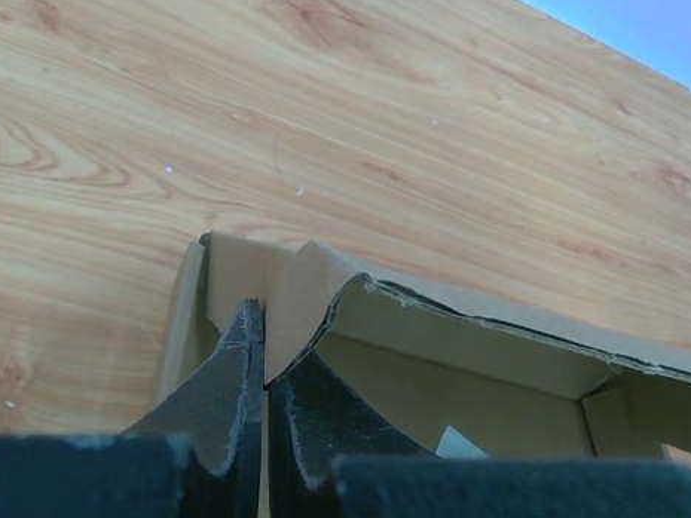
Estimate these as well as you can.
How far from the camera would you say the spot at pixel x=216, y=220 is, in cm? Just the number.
27.0
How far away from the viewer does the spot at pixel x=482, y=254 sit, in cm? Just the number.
34.9
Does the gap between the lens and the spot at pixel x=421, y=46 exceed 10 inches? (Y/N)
Y
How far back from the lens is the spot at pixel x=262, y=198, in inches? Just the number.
11.4
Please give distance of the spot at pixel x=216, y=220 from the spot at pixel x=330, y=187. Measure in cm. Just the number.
6.9
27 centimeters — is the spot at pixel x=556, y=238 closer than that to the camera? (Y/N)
N
